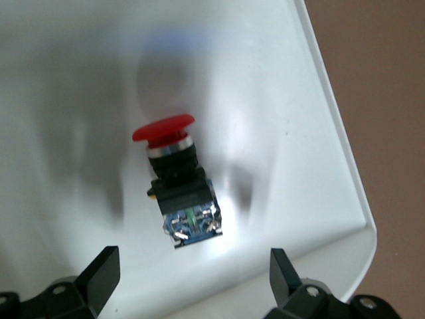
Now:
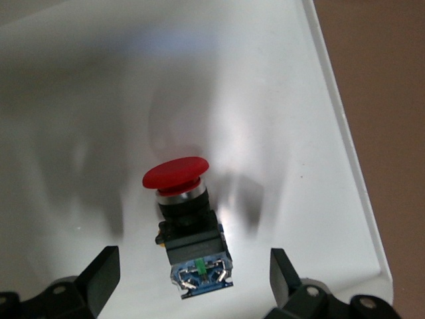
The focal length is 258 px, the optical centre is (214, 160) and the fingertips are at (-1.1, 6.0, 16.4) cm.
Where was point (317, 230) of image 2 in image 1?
[304, 187]
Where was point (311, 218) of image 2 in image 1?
[298, 176]
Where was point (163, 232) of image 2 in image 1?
[155, 186]
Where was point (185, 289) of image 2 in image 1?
[178, 240]
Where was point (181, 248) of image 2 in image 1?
[171, 199]
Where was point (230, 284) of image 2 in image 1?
[220, 233]
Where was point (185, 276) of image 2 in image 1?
[177, 226]
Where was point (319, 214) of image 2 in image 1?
[305, 171]
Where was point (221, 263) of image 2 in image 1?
[210, 214]
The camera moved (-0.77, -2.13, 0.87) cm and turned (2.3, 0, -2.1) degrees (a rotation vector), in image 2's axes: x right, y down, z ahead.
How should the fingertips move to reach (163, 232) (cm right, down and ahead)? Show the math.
In image 1: (155, 186)
Lens distortion: small
Without the rotation = (155, 186) rotated by (-2.3, 0, 2.1) degrees = (154, 194)
Disparity in y = 194 - 232 = -38 px
Pixels from centre = 194 - 160 = 34 px
Depth = (focal length × move down - pixels from centre × move ahead) / disparity = (258 × (-2.13) - 34 × 0.87) / (-38) = (-549.54 - 29.58) / (-38) = -579.12 / (-38) = 15.2 cm
Right of the camera = (x - centre x) × depth / focal length = (163 - 214) × 15.2 / 258 = -3.0 cm
Down from the camera = (y - centre y) × depth / focal length = (232 - 160) × 15.2 / 258 = 4.2 cm
Offset = (right, down, depth) - fingertips = (-3.0, 4.2, 15.2) - (-1.1, 6.0, 16.4) = (-1.9, -1.8, -1.2) cm
Is that point where the fingertips would close? no
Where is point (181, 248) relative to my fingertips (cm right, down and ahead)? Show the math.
In image 1: (171, 199)
Lens distortion: small
Without the rotation = (171, 199) rotated by (-2.3, 0, 2.1) degrees = (169, 208)
Disparity in y = 208 - 248 = -40 px
Pixels from centre = 208 - 160 = 48 px
Depth = (focal length × move down - pixels from centre × move ahead) / disparity = (258 × (-2.13) - 48 × 0.87) / (-40) = (-549.54 - 41.76) / (-40) = -591.3 / (-40) = 14.8 cm
Right of the camera = (x - centre x) × depth / focal length = (181 - 214) × 14.8 / 258 = -1.9 cm
Down from the camera = (y - centre y) × depth / focal length = (248 - 160) × 14.8 / 258 = 5.0 cm
Offset = (right, down, depth) - fingertips = (-1.9, 5.0, 14.8) - (-1.1, 6.0, 16.4) = (-0.8, -1.0, -1.6) cm
Is that point where the fingertips would close? maybe
